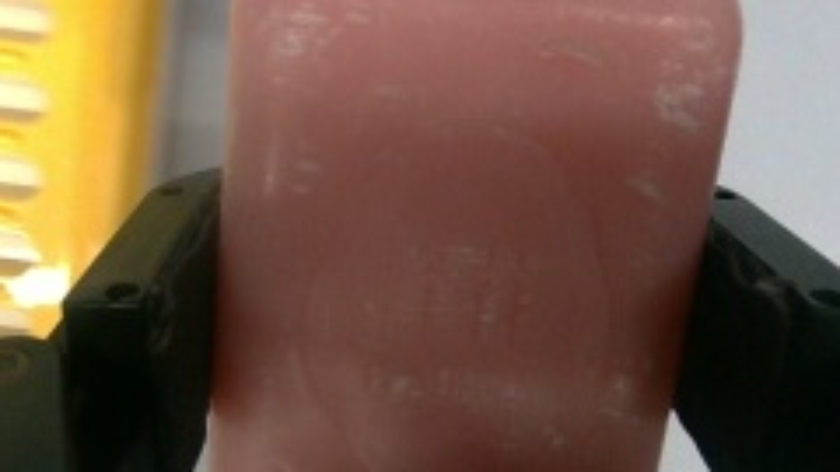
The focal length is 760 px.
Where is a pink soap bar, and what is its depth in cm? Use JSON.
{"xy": [481, 78], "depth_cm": 6.7}
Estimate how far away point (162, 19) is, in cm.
14.2
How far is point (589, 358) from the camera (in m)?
0.072
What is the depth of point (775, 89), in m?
0.185
